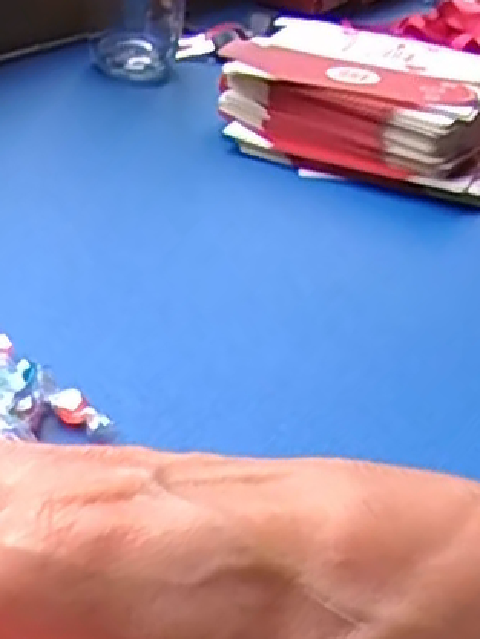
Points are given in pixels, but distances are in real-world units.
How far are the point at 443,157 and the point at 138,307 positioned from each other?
0.242 metres

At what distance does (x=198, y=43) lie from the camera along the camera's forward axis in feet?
2.664

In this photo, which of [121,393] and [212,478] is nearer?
[212,478]

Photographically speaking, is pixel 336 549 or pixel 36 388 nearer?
pixel 336 549

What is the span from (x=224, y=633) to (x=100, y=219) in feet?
1.340

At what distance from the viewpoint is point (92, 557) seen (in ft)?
0.470

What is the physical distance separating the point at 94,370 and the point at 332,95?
30.0 cm

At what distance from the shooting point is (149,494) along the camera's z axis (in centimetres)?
15.7

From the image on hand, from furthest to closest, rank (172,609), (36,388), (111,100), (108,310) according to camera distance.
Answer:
1. (111,100)
2. (108,310)
3. (36,388)
4. (172,609)

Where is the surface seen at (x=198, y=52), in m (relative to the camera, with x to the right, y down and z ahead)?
(-0.037, -0.234, 0.807)

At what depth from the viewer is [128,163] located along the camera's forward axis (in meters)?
0.600

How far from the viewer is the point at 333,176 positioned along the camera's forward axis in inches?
24.20

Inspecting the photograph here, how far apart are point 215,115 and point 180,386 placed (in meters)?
0.303

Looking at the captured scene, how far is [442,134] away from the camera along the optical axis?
0.588 meters

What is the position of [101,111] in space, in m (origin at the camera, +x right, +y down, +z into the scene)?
(-0.105, -0.157, 0.686)

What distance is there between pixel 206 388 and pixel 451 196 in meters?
0.261

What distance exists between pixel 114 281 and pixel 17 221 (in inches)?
3.50

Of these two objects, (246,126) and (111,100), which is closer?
(246,126)

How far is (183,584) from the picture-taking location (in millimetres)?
144

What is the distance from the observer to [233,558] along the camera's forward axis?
148mm

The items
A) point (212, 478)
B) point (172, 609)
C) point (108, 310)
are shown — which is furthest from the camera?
point (108, 310)

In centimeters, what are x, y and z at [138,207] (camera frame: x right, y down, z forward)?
(-6.1, -6.7, 54.5)

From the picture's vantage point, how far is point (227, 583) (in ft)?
0.480
